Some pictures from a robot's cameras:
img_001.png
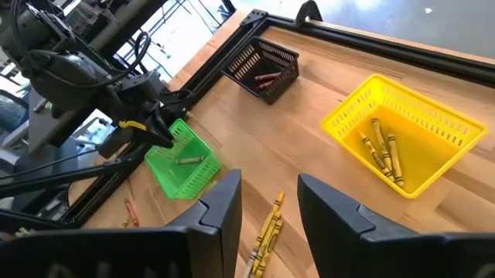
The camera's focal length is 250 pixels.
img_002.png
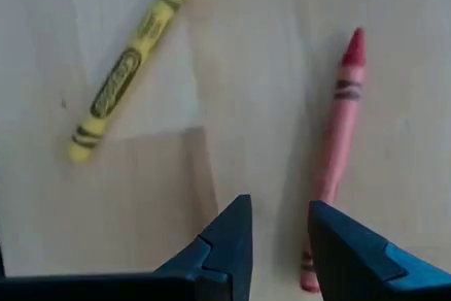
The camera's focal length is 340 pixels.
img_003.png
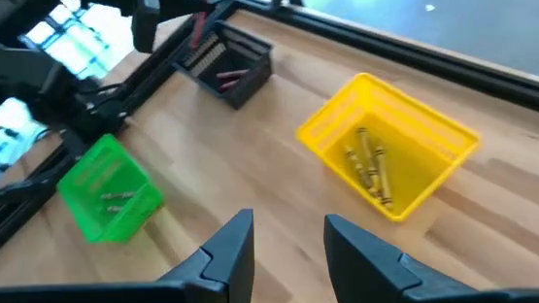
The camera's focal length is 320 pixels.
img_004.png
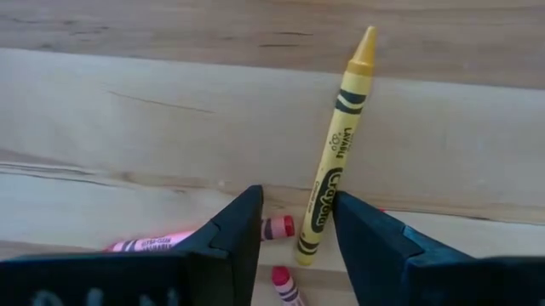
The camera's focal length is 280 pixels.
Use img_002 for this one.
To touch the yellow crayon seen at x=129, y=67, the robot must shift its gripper 0.058 metres left, 0.043 metres up and 0.030 metres forward.
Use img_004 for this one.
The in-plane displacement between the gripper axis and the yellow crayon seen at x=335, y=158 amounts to 0.008 metres right and 0.024 metres up.
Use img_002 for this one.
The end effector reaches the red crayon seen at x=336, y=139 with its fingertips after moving 0.017 metres right, 0.019 metres up and 0.018 metres forward.
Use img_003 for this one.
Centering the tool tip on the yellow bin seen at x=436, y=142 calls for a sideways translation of 0.170 metres right.
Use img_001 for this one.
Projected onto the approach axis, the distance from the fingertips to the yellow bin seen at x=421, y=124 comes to 0.227 metres.
